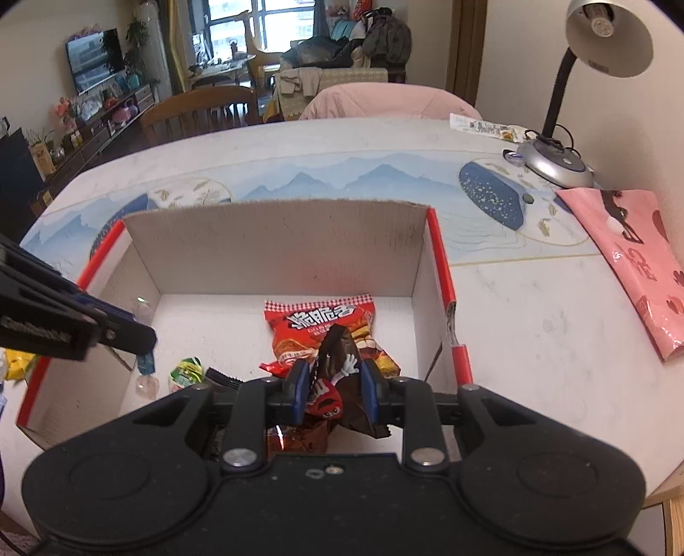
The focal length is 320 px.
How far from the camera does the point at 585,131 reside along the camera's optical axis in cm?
51.1

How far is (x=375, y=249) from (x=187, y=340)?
0.646 ft

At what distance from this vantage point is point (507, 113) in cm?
82.2

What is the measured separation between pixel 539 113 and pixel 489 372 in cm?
84.2

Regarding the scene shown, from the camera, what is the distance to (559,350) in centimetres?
26.0

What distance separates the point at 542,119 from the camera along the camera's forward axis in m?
0.67

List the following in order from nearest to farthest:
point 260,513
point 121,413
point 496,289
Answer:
1. point 260,513
2. point 121,413
3. point 496,289

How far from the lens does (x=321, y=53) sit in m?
1.97

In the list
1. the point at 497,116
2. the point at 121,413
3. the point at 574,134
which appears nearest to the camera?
the point at 121,413

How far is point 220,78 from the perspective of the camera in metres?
2.75

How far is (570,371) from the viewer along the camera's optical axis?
0.24 m

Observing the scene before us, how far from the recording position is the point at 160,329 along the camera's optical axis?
29.1 cm

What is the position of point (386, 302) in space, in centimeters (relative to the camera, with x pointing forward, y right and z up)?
(30.4, 4.9, -1.0)

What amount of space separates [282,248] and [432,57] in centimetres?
214.1

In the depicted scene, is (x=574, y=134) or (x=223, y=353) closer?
(x=223, y=353)

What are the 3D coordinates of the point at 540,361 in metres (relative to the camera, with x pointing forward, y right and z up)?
(0.255, 0.196, -0.066)

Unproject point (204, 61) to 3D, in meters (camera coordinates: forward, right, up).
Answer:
(3.280, -1.828, 3.192)

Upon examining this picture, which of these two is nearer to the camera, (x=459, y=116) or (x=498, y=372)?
(x=498, y=372)

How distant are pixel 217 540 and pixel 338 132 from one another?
647 millimetres

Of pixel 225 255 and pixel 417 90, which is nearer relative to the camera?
pixel 225 255

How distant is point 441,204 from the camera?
412 mm

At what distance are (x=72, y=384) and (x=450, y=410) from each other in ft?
0.84

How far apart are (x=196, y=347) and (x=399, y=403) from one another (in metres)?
0.24
